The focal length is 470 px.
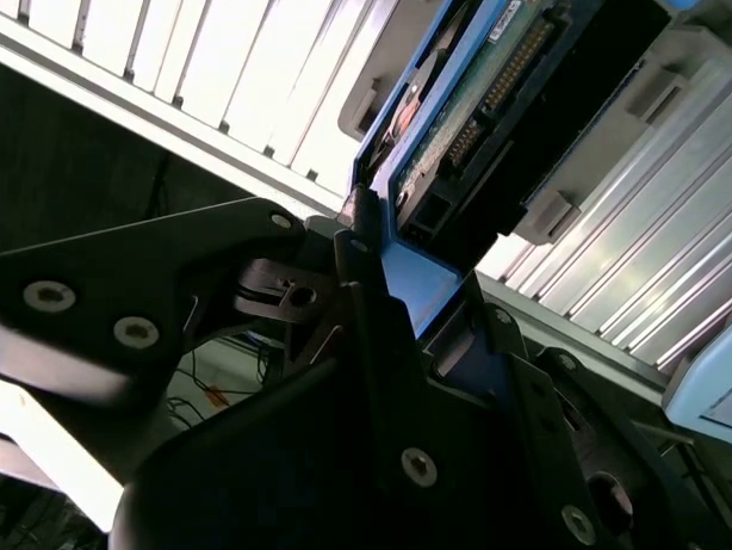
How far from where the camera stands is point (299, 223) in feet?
0.37

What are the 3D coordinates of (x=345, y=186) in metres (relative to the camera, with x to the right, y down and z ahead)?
(-0.018, -0.075, 0.402)

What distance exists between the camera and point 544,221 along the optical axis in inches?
15.15

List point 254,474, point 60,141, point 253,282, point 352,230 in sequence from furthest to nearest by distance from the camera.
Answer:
point 60,141
point 352,230
point 253,282
point 254,474

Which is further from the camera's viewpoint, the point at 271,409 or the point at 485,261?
the point at 485,261

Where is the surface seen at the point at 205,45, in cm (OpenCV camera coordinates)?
(-12.0, -17.1, 35.1)

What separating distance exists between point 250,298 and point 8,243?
5.672ft

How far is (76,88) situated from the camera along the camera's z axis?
36.9 centimetres

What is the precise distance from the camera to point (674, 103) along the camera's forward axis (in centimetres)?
32.1

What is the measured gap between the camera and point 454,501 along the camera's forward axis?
0.07 meters

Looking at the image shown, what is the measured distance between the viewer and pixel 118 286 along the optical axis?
0.07 metres

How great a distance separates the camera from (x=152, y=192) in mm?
1295

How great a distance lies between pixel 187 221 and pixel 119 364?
39mm

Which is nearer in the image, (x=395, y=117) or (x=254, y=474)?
(x=254, y=474)

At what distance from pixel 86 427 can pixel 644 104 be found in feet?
1.27

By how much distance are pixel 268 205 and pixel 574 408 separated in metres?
0.09

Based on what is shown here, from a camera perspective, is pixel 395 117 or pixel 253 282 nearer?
pixel 253 282

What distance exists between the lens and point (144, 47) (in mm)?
354

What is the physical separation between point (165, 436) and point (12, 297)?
0.094 feet

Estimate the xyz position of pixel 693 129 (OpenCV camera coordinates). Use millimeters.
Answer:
(254, -113, 359)

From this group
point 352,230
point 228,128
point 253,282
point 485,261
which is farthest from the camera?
point 485,261

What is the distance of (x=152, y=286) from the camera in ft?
0.25

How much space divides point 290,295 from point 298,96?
29.7 cm
